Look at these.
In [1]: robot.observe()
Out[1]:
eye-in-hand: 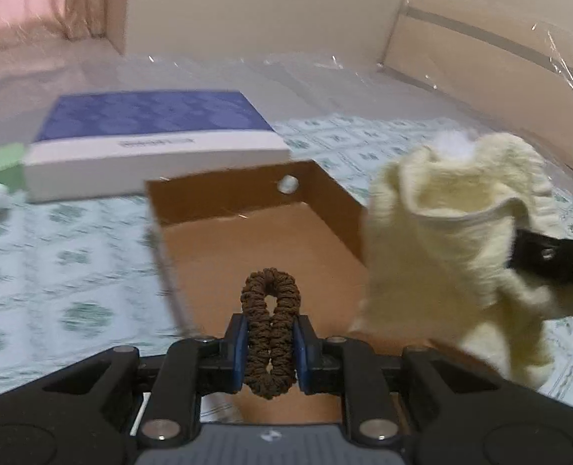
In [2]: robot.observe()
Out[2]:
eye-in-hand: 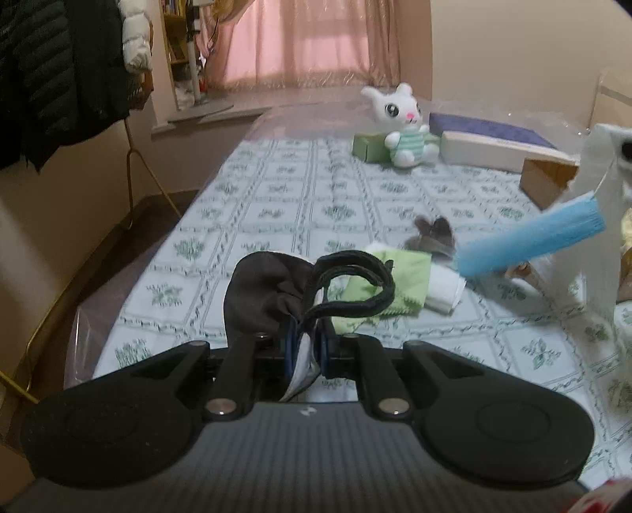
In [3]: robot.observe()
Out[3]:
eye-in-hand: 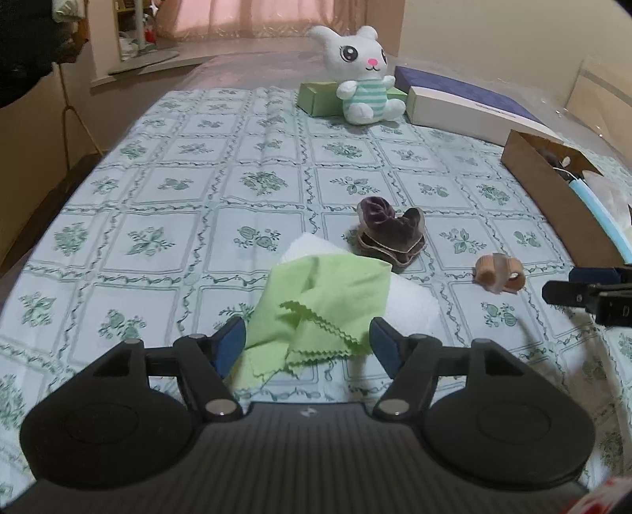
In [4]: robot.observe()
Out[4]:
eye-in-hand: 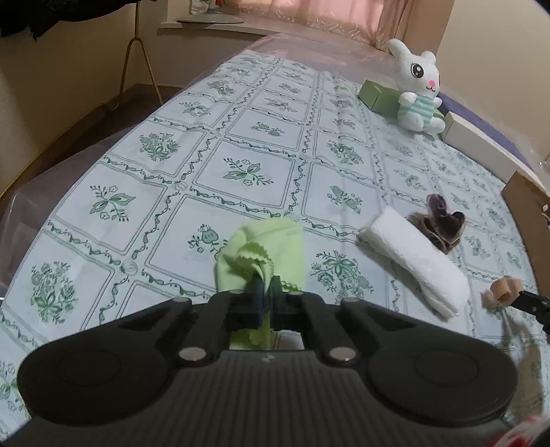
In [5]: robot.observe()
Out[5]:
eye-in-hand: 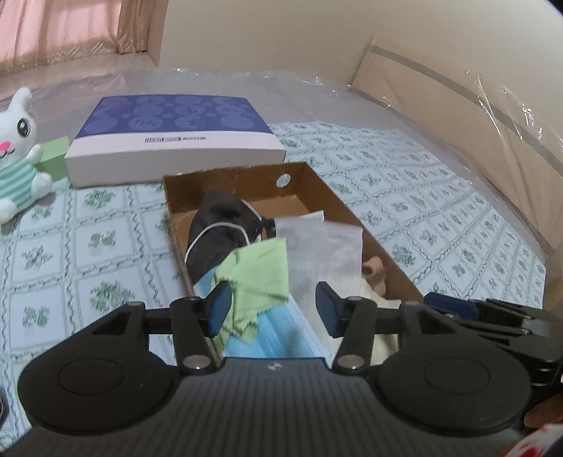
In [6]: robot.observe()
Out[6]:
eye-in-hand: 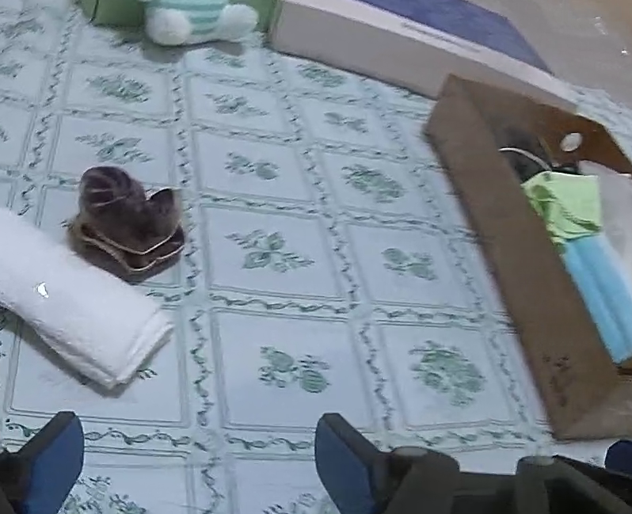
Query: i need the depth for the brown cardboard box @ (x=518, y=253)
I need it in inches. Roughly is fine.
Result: 16 inches.
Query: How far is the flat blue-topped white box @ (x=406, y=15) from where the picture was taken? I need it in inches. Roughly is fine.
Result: Roughly 25 inches from the viewpoint.
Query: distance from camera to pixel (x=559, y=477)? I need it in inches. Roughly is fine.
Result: I'd estimate 4 inches.
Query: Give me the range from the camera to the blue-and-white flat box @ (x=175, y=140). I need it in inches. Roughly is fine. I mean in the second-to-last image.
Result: About 14 inches.
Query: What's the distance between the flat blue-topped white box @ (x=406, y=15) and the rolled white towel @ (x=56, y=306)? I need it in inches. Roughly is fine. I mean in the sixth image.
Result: Straight line: 21 inches.
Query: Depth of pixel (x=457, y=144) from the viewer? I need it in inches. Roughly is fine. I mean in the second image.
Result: Somewhere near 21 inches.
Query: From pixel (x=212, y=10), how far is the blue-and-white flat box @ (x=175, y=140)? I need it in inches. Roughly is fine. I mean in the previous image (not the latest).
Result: I'd say 38 inches.
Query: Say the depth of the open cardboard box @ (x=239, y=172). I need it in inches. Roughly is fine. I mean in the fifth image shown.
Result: The camera is 14 inches from the open cardboard box @ (x=239, y=172).
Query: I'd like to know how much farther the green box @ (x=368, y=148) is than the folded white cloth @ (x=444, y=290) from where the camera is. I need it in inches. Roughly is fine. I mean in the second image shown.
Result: That's about 12 inches.
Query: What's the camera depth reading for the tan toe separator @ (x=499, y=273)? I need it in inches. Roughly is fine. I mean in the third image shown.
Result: About 8 inches from the camera.
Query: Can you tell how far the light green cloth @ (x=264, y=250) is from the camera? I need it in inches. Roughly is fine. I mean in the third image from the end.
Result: 6 inches, roughly.
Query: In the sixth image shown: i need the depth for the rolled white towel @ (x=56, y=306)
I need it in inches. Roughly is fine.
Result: I'd estimate 10 inches.
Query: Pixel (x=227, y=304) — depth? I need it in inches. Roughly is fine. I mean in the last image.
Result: It's roughly 13 inches from the lens.
